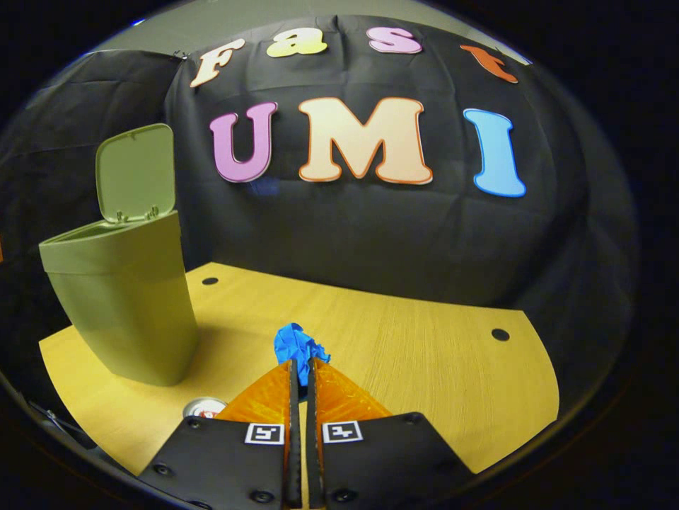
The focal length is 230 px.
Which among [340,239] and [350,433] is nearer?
[350,433]

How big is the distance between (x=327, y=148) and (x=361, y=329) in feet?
1.613

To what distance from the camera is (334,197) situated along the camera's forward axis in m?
0.577

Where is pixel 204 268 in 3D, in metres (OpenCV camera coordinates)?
(-0.464, 0.045, 0.706)

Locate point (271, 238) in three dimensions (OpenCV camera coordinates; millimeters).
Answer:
(-196, -59, 663)

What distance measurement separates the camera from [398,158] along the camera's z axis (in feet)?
1.656

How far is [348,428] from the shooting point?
0.059 m

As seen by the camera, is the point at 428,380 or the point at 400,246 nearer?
the point at 428,380

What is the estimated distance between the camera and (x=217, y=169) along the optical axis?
2.122 feet

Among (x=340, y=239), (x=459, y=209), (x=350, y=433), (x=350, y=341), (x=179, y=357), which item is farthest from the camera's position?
(x=340, y=239)

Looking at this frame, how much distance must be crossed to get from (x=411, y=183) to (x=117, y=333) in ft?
2.079

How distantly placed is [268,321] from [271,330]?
1.28 inches

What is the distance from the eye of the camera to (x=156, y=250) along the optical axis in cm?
21.2

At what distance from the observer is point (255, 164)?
609mm

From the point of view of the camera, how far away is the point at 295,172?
58.5 cm

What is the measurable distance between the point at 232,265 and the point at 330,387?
2.418 ft

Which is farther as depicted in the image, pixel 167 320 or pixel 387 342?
pixel 387 342

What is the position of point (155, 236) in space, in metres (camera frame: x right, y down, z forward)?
(-0.209, -0.032, 0.209)

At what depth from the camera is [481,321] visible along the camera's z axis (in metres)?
0.474

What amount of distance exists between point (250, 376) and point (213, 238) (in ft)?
1.995

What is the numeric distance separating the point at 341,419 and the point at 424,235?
528 millimetres

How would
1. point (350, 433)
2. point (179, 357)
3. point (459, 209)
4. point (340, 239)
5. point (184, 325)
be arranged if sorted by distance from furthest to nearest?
point (340, 239) > point (459, 209) > point (184, 325) > point (179, 357) > point (350, 433)

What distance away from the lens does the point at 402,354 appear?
370 millimetres
